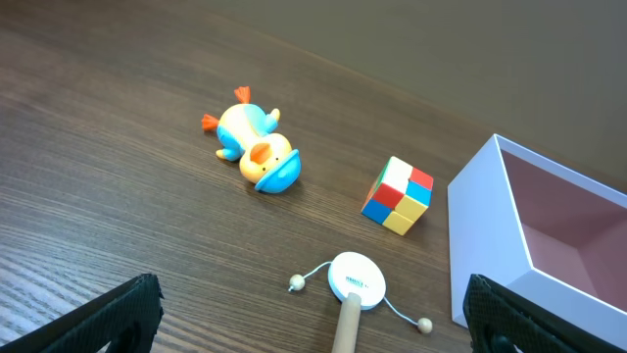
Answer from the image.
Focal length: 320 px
In the picture, would the cube located at (399, 195) be moved right or left to get to the yellow-and-blue duck toy?
left

Does moving the gripper forward 10 cm result in the fingertips passing the yellow-and-blue duck toy?
no

